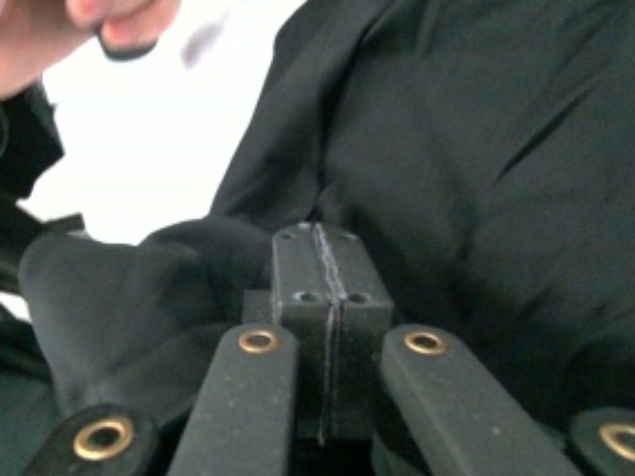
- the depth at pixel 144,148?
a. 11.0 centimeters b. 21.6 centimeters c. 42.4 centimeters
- b.
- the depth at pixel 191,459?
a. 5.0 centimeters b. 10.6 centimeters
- a.
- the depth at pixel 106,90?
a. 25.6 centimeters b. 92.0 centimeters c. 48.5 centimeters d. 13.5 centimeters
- a.
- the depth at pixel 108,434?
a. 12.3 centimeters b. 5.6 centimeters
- b.
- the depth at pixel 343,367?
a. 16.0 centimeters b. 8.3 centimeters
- b.
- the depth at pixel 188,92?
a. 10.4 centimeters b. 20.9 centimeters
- b.
